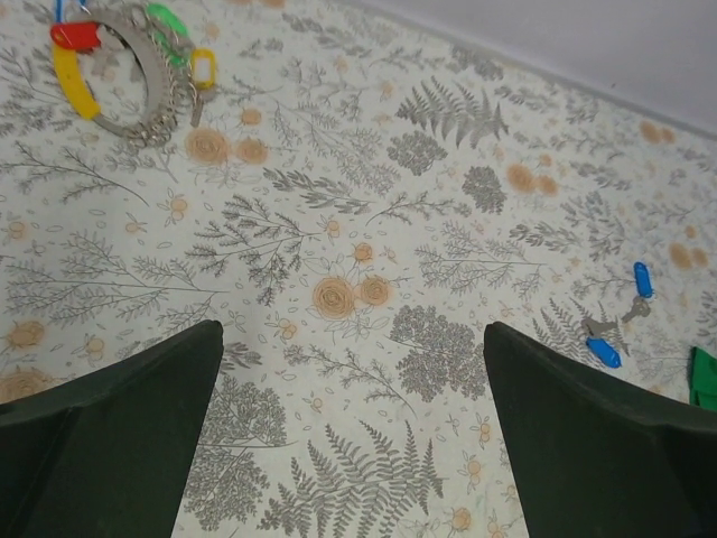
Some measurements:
Which side of the red-tagged key seen at (x=75, y=36) needs a block so the blue-tagged key seen at (x=598, y=346) can't slide sideways into it, left or right, from the camera's view? right
Tap the red-tagged key seen at (x=75, y=36) on its left side, camera view. Does the red-tagged key seen at (x=75, y=36) end up closer or farther, relative to the blue-tagged key seen at (x=598, y=346)? closer
For a loop over y counting down from height-1 in top-left-origin pixel coordinates, which is reached first, the red-tagged key seen at (x=75, y=36) or the blue-tagged key seen at (x=598, y=346)? the blue-tagged key
